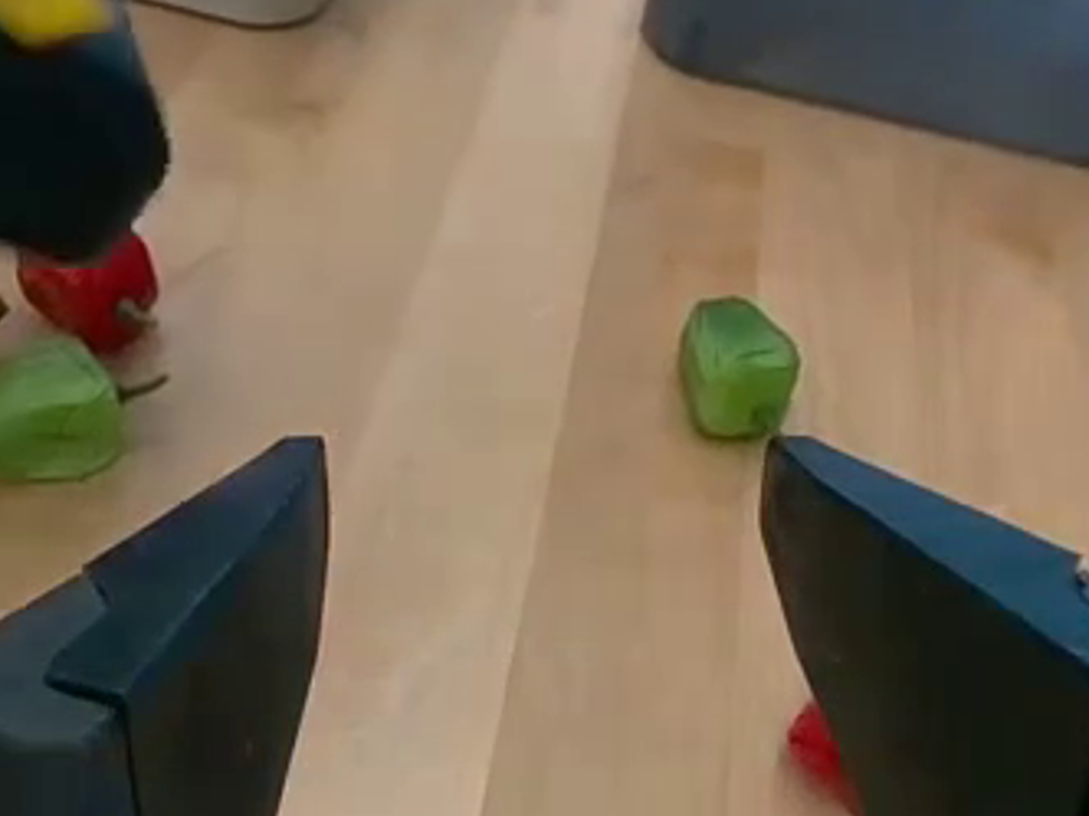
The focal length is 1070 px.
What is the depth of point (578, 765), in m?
0.213
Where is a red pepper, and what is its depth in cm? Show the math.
Pixel: (93, 296)
Opposite edges: (42, 310), (154, 286)
Size in the image = √((154 − 42)² + (310 − 286)²) = 115 px
Real size ≈ 2.8 cm
Depth = focal length × real size / size in the image = 1070 × 2.8 / 115 = 26.1 cm
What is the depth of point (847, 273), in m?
0.320
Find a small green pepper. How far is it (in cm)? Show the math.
Pixel: (742, 362)
Opposite edges: (739, 299), (739, 437)
Size in the image = 437 − 299 = 138 px
Real size ≈ 3.6 cm
Depth = focal length × real size / size in the image = 1070 × 3.6 / 138 = 27.9 cm
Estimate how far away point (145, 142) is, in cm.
13.5
